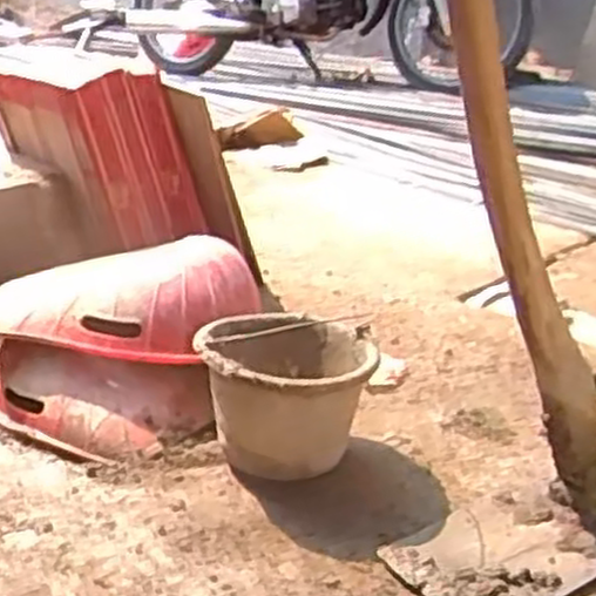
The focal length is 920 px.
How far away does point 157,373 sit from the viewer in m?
1.246

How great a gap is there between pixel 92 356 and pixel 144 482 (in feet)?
0.730

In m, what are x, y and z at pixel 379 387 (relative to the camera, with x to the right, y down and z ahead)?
(0.119, 0.133, 1.349)

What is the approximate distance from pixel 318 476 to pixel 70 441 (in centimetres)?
32.3

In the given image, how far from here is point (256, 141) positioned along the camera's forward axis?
2.634m

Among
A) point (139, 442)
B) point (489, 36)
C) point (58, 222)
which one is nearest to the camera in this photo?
point (489, 36)

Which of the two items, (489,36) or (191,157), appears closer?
(489,36)

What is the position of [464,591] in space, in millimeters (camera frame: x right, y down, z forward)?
(167, 298, 922)

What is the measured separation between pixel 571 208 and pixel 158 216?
1.139 meters

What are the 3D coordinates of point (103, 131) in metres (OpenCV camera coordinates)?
(-0.317, -0.269, 1.496)

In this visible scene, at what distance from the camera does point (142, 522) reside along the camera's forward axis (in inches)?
41.06

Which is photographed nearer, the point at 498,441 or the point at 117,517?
the point at 117,517

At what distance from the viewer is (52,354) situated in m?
1.227

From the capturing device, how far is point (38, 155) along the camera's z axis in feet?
5.335

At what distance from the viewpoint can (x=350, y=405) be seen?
1.098 meters

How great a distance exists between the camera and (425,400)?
1310 millimetres

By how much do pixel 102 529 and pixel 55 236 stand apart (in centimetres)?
65.5

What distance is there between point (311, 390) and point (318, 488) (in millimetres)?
169

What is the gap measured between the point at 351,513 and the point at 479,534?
0.149 metres

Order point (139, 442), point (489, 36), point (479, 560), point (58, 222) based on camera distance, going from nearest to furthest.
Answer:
point (489, 36), point (479, 560), point (139, 442), point (58, 222)

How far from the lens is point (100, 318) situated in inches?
47.81

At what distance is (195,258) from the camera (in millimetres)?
1294

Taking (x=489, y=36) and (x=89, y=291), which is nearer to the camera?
(x=489, y=36)
